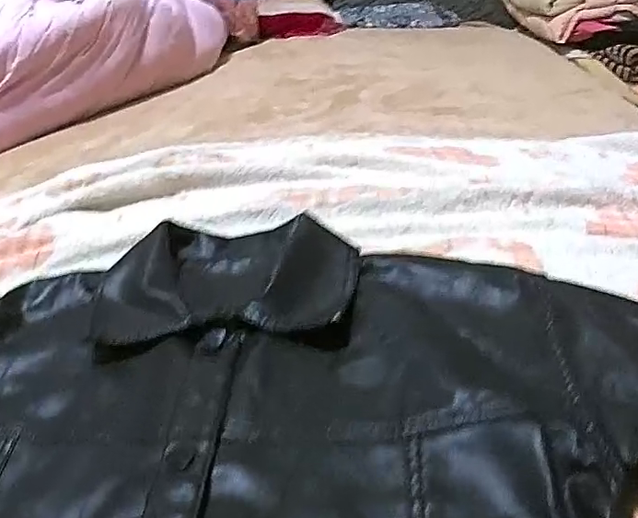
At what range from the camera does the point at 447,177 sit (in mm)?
583

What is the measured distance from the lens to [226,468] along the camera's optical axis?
0.267 metres

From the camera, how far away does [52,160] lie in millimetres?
813

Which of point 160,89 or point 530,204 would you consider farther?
point 160,89

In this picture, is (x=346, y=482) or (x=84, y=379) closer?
(x=346, y=482)

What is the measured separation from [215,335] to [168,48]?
3.053 feet

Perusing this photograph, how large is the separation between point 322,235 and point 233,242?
0.083 meters

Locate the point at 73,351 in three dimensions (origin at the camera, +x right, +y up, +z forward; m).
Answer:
(-0.165, -0.057, 0.351)

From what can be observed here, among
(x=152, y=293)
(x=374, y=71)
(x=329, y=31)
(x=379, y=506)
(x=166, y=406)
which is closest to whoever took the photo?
(x=379, y=506)

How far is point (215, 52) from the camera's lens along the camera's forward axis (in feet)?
4.237

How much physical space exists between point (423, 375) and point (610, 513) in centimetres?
13.1

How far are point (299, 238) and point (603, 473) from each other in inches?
10.67

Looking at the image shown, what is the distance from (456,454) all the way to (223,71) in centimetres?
114.6

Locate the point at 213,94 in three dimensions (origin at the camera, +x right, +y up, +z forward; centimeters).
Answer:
(-19.5, 32.3, 104.6)

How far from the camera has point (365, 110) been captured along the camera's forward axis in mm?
850

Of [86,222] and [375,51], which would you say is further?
[375,51]

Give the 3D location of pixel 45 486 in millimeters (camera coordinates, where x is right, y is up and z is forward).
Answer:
(-145, -114, 256)

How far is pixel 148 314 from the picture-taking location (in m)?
0.373

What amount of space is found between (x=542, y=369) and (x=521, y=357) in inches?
0.60

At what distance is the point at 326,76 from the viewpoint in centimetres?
108.9

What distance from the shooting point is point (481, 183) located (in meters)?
0.565

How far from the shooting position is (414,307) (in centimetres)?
36.6

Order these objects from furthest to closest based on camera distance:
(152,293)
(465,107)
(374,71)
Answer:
(374,71), (465,107), (152,293)
